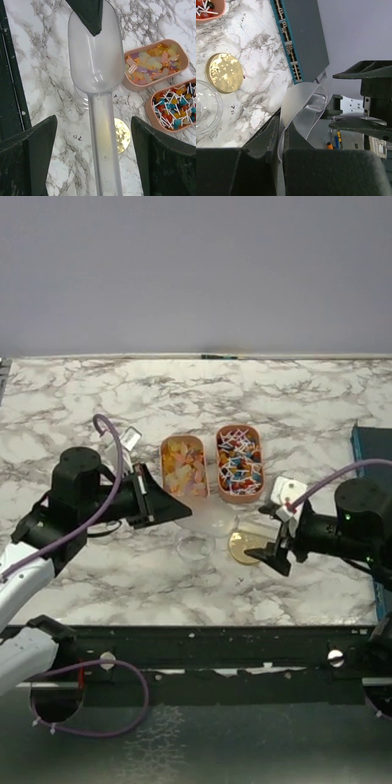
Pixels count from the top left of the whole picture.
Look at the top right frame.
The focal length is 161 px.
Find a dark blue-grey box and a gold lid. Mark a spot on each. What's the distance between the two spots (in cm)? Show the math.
Dark blue-grey box: at (301, 36), depth ≈ 55.2 cm
Gold lid: at (224, 73), depth ≈ 33.0 cm
Gap in the image plane ≈ 23.9 cm
Depth gap = 55.2 − 33.0 = 22.2 cm
Total distance = √(gap in the image plane² + depth gap²) = √(23.9² + 22.2²) = 32.6 cm
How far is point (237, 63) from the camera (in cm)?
35.9
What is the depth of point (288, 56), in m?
0.543
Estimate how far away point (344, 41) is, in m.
0.726
